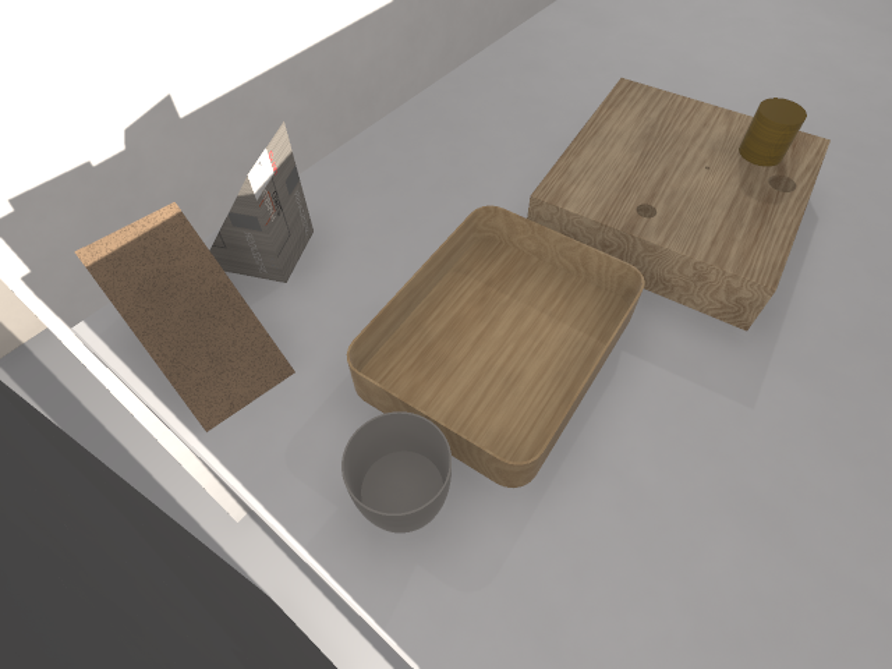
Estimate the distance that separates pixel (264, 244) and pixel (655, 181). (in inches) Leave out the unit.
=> 13.4
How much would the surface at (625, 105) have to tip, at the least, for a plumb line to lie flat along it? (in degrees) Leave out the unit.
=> 90
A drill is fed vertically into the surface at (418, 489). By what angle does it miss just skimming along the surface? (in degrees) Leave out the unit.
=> 90
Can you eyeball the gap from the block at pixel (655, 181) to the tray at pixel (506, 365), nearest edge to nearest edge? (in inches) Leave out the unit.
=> 0.6
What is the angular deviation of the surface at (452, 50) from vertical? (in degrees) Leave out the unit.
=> 0
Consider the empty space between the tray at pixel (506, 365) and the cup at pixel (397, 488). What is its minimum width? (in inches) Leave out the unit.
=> 0.3
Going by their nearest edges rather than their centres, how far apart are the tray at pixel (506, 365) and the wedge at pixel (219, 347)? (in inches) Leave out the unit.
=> 1.9
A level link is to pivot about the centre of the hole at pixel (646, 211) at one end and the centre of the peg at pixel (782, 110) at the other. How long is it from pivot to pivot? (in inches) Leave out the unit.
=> 5.5
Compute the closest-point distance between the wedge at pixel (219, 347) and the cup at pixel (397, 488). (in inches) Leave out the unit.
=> 4.1
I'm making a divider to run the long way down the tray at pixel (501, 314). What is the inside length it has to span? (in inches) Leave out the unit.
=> 7.9
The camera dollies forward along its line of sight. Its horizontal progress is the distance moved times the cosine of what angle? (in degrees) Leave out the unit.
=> 55
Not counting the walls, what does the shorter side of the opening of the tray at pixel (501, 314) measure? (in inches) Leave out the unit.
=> 6.1
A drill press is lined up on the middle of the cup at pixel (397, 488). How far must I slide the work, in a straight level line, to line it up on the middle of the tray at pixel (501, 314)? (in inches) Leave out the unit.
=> 5.7
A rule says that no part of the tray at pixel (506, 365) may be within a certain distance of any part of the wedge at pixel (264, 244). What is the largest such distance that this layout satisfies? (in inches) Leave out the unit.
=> 4.4
